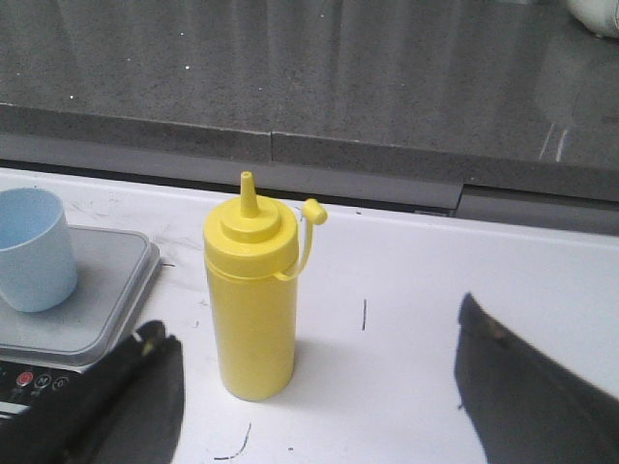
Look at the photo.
> gap between jaw tips and the scale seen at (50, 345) (cm)? Return JSON.
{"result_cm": 33.9}
> Relative to the gripper, how far over to the left or right is the cup (cm)? Return JSON. Count right as positive.
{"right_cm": -20.8}
> What forward advance puts the fingertips level with the cup (cm)? Return JSON.
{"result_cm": 22.9}
> How distant is the bottle from the gripper fingertips (cm)? Return JSON.
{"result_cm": 17.4}
